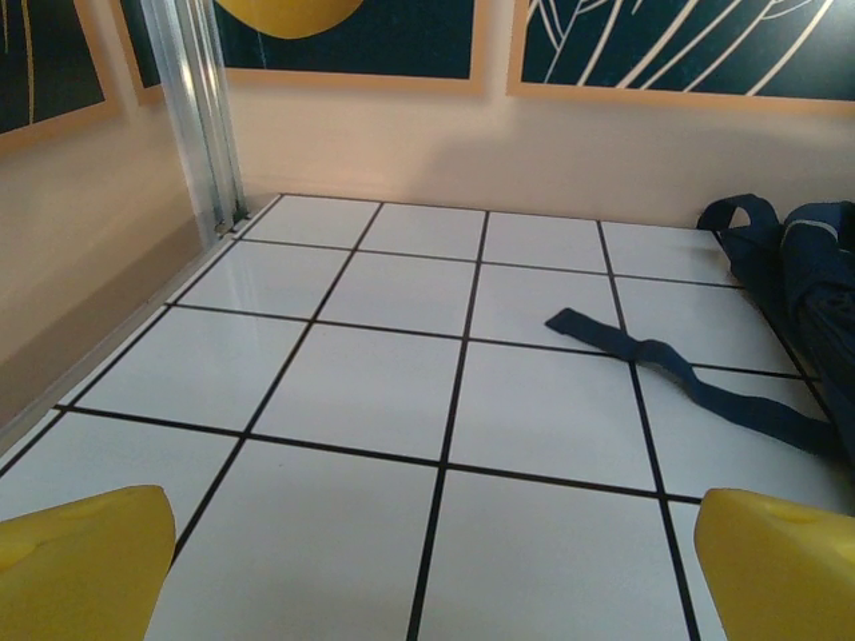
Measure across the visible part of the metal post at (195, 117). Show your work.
Real size ≈ 5.2 cm
Endpoints: (172, 124), (229, 109)
Size in the image = √((229 - 172)² + (124 - 109)²) = 59 px
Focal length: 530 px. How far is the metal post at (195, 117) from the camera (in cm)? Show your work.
Distance = focal length · real size / size in the image = 530 · 5.2 / 59 = 46.7 cm
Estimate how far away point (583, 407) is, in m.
0.282
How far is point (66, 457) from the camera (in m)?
0.249
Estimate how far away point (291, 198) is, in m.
0.509
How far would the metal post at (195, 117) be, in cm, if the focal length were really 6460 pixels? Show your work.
Distance = focal length · real size / size in the image = 6460 · 5.2 / 59 = 569.4 cm
